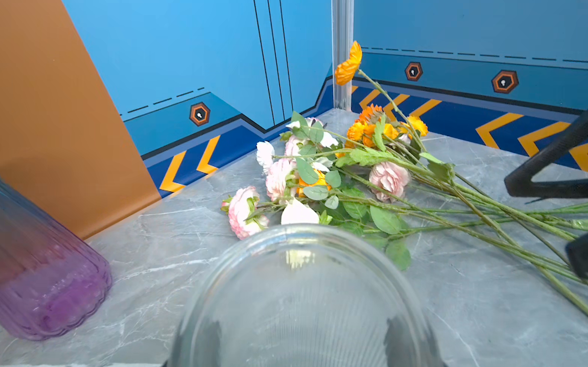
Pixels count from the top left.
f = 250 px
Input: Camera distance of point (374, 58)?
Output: ~70.4 cm
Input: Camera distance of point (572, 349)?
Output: ~23.5 cm
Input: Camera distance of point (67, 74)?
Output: ~38.9 cm
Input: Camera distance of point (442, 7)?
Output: ~54.4 cm
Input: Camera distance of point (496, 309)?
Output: ~27.3 cm
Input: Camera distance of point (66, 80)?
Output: ~39.1 cm
